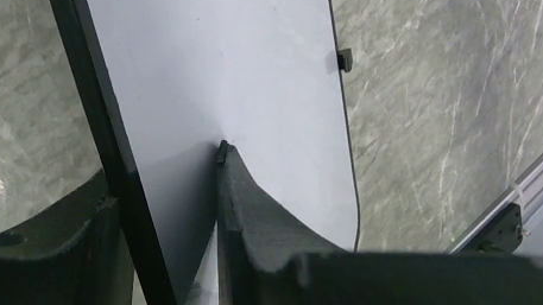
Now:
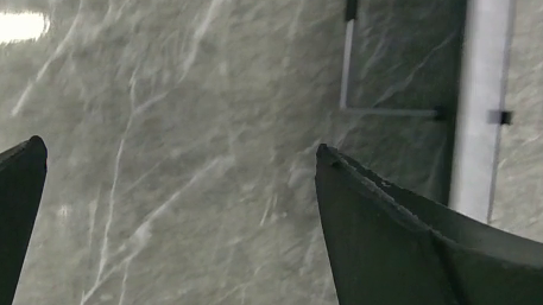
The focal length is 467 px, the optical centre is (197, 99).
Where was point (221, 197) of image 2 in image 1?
hidden
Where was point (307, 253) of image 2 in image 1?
hidden
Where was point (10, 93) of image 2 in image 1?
out of view
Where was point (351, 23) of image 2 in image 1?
hidden
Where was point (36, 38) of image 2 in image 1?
out of view
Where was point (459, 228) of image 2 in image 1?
on the gripper
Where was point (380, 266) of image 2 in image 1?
on the gripper
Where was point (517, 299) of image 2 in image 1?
on the gripper
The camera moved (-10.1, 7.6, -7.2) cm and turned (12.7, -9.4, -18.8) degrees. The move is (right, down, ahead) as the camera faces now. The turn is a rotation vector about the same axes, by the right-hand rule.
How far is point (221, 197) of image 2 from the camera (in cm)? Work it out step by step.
Match in image 1: hidden, so can't triangulate
Estimated depth ≈ 37.3 cm
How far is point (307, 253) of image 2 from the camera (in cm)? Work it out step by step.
Match in image 1: hidden, so can't triangulate
Estimated depth ≈ 40.3 cm
